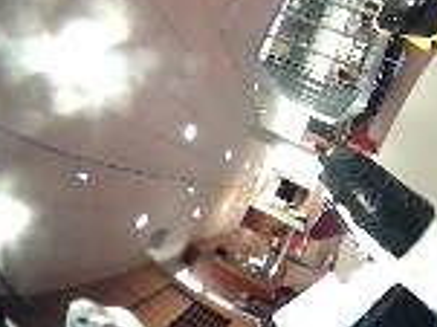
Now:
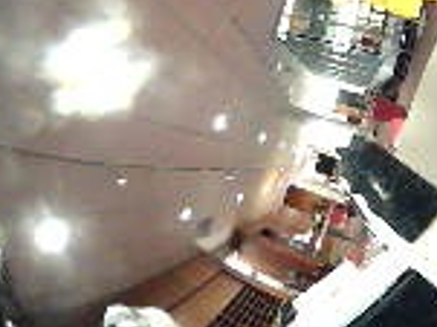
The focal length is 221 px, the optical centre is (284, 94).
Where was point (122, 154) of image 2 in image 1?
[94, 150]
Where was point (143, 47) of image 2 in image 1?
[131, 45]
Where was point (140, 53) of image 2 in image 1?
[127, 50]
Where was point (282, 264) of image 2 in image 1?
[234, 286]
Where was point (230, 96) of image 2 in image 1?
[204, 109]
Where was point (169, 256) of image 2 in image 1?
[119, 262]
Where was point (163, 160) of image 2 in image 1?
[128, 162]
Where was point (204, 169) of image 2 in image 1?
[168, 177]
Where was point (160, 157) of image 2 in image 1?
[125, 159]
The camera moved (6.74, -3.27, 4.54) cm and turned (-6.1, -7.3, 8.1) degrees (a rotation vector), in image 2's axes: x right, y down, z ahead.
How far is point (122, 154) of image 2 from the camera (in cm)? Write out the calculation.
Same point in image 1: (94, 150)
Lens distortion: too large to triangulate
Estimated depth: about 209.7 cm
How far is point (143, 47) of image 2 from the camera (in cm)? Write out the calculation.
Same point in image 1: (131, 45)
Lens distortion: too large to triangulate
Estimated depth: about 202.9 cm
